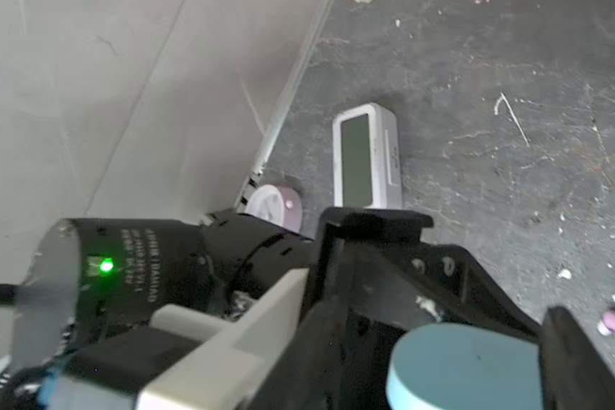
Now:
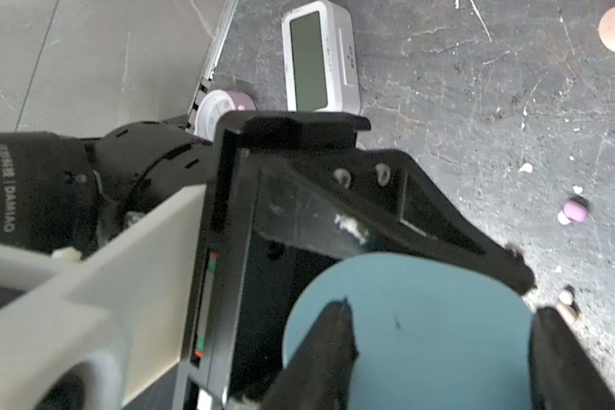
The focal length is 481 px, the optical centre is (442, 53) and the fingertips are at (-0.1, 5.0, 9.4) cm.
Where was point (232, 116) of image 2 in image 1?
[330, 211]
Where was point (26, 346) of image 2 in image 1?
[219, 375]
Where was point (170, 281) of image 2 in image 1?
[283, 345]
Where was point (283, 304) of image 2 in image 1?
[368, 369]
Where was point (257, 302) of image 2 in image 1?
[350, 367]
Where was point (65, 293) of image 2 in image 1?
[232, 343]
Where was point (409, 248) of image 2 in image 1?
[475, 324]
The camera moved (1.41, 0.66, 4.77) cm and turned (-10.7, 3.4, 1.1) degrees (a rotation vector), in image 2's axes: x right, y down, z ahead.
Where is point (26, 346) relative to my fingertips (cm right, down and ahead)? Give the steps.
Same point in image 1: (219, 375)
Lens distortion: small
Without the rotation = (219, 375) rotated by (10.7, -3.4, -1.1) degrees = (213, 269)
Disparity in x = 213 − 26 = 187 px
Pixels from centre = 213 − 442 = -229 px
Depth = (focal length × move right − pixels from centre × move ahead) ÷ disparity = (481 × 1.41 − (-229) × 4.77) ÷ 187 = (678.21 − (-1092.33)) ÷ 187 = 1770.54 ÷ 187 = 9.5 cm
Right of the camera ≈ -8.2 cm
Down from the camera ≈ 5.4 cm
Offset = (right, down, depth) − fingertips = (-8.2, 5.4, 9.5) − (-0.1, 5.0, 9.4) = (-8.1, 0.4, 0.1) cm
Between the fingers? no
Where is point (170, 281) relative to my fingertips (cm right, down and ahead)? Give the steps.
Same point in image 1: (283, 345)
Lens distortion: small
Without the rotation = (283, 345) rotated by (10.7, -3.4, -1.1) degrees = (271, 241)
Disparity in x = 271 − 170 = 101 px
Pixels from centre = 271 − 442 = -171 px
Depth = (focal length × move right − pixels from centre × move ahead) ÷ disparity = (481 × 1.41 − (-171) × 4.77) ÷ 101 = (678.21 − (-815.67)) ÷ 101 = 1493.88 ÷ 101 = 14.8 cm
Right of the camera ≈ -8.3 cm
Down from the camera ≈ 6.6 cm
Offset = (right, down, depth) − fingertips = (-8.3, 6.6, 14.8) − (-0.1, 5.0, 9.4) = (-8.2, 1.6, 5.4) cm
Between the fingers? no
